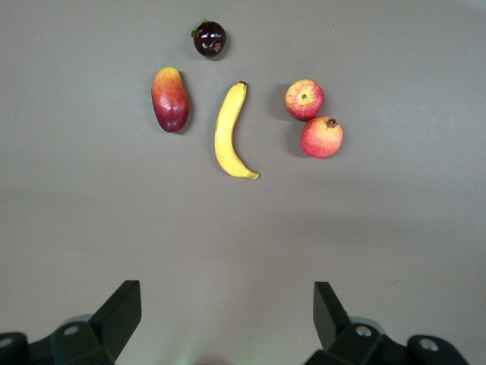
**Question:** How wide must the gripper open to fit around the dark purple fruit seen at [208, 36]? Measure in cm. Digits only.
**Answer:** 5.8

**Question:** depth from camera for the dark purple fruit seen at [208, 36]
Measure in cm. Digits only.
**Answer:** 52.7

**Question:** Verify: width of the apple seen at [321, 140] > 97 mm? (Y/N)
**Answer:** N

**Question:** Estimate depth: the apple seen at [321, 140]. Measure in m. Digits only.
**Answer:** 0.528

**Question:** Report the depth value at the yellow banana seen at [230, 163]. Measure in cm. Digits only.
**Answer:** 58.0

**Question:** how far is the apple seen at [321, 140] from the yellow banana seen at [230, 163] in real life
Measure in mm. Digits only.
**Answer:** 178

